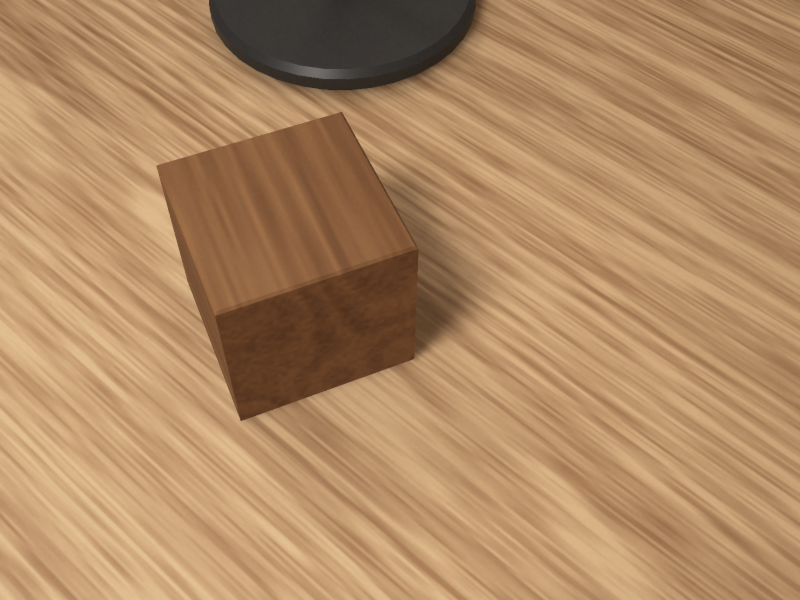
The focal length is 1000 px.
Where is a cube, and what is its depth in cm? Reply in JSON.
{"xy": [294, 262], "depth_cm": 20.3}
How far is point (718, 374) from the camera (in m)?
0.240
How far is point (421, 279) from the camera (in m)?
0.255
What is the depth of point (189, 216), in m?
0.210
